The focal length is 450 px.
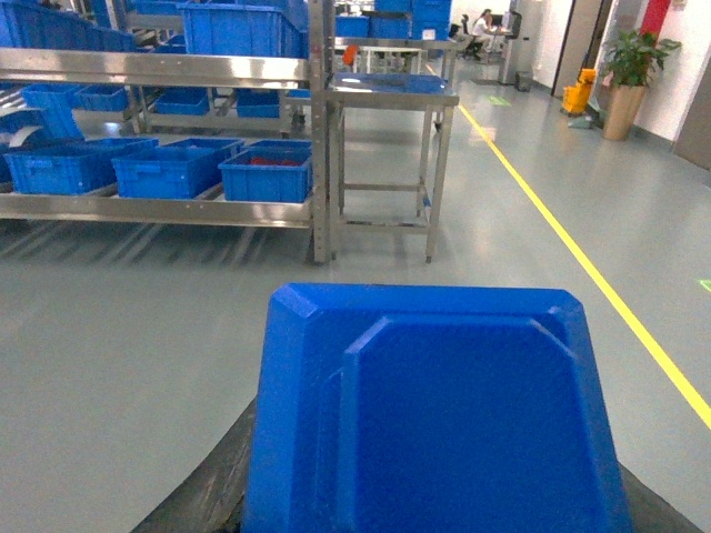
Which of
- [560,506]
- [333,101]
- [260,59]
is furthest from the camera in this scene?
[333,101]

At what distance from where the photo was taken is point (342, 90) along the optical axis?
1.819m

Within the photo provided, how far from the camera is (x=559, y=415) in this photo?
6.2cm

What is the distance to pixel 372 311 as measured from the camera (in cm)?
6.5

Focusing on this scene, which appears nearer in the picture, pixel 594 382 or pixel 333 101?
pixel 594 382

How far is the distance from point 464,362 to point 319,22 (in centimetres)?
180.7

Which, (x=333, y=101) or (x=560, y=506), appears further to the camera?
(x=333, y=101)

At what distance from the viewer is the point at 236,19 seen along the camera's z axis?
1.525m

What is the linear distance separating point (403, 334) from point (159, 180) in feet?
6.753

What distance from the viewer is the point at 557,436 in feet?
0.205

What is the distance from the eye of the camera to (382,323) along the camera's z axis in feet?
0.203

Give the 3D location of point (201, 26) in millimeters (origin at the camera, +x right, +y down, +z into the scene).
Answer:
(-566, -870, 1534)

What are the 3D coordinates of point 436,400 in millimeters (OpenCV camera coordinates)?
(10, 17, 63)

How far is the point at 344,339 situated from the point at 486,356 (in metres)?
0.020

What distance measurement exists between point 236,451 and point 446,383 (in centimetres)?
3.4

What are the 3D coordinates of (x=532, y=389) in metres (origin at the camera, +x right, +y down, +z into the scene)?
(0.024, 0.016, 0.064)

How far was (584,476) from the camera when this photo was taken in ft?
0.203

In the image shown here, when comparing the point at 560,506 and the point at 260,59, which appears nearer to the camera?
the point at 560,506

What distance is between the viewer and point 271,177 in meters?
1.841

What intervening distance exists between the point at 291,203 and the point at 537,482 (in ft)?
6.108

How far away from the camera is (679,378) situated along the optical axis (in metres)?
1.585

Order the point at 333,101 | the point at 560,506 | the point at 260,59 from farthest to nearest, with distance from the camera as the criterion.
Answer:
the point at 333,101 → the point at 260,59 → the point at 560,506

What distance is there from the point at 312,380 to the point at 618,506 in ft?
0.152
